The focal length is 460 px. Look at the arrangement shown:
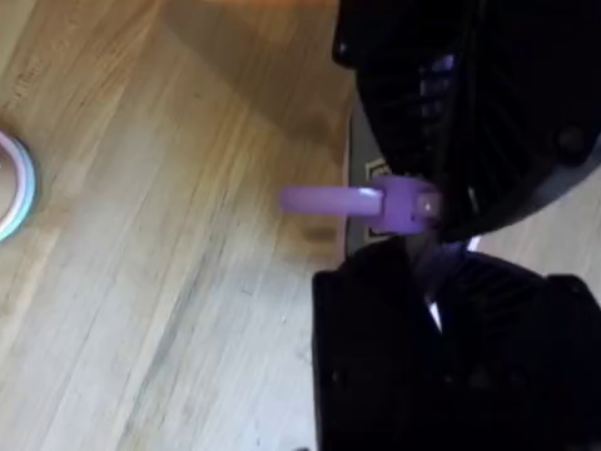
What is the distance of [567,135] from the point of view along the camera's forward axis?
3.68 inches

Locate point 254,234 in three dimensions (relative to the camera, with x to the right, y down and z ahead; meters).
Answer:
(-0.028, 0.006, 0.283)

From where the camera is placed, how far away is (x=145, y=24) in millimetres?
313

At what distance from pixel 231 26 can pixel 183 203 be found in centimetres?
12.1

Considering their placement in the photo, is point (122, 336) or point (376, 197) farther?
point (122, 336)

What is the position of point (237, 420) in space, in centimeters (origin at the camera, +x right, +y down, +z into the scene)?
(-3.7, 11.5, 26.9)

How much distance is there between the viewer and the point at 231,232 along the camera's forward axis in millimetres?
285

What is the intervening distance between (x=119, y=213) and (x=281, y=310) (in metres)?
0.123

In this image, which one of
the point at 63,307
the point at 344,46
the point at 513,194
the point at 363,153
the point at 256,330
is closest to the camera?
the point at 513,194

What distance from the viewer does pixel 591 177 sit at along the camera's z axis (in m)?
0.258

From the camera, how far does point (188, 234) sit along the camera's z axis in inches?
11.38

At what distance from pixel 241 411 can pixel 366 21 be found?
8.82 inches

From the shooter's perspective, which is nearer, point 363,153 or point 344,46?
point 344,46

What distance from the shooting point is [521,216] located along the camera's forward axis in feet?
0.386

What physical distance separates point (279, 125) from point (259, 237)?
0.072 m

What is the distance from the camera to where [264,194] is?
0.285m

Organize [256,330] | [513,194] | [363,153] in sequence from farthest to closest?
[256,330]
[363,153]
[513,194]

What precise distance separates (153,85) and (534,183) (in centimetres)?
26.6

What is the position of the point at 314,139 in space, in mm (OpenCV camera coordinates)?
(9, -53, 285)

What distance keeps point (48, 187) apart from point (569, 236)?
1.069 ft

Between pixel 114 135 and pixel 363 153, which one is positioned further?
pixel 114 135

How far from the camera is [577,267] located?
0.828ft

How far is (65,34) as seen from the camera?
32.1cm
